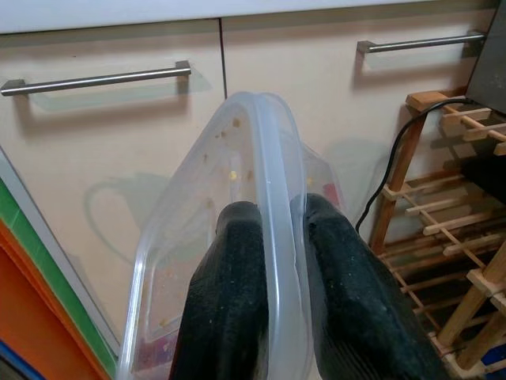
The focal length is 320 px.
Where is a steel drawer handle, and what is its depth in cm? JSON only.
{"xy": [364, 47], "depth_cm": 43.4}
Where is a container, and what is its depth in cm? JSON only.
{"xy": [264, 166], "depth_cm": 9.3}
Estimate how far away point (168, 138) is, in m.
0.44
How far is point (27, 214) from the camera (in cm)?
44.9
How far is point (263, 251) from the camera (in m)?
0.07
